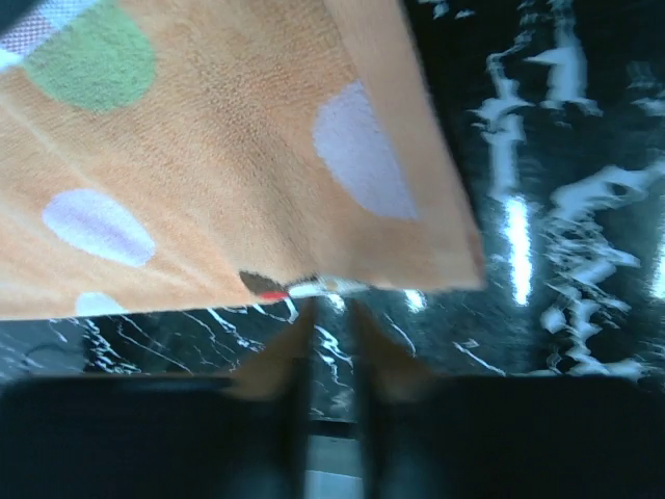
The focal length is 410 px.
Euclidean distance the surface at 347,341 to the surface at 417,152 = 5.1 inches
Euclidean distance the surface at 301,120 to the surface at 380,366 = 2.8 inches
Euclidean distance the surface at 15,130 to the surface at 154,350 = 7.6 inches
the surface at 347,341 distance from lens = 8.7 inches
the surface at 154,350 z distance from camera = 11.7 inches
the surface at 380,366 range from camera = 3.3 inches
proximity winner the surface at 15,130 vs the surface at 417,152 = The surface at 417,152
